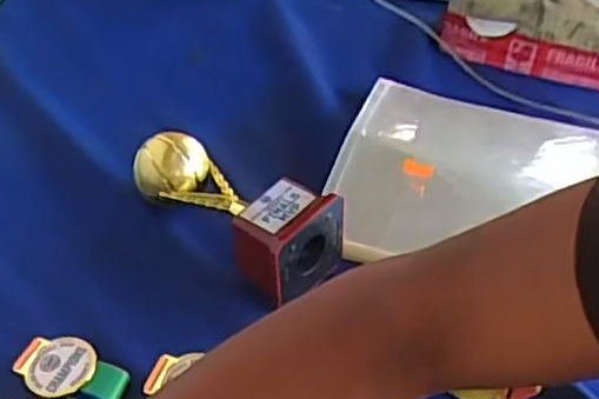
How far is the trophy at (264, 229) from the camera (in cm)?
58.8
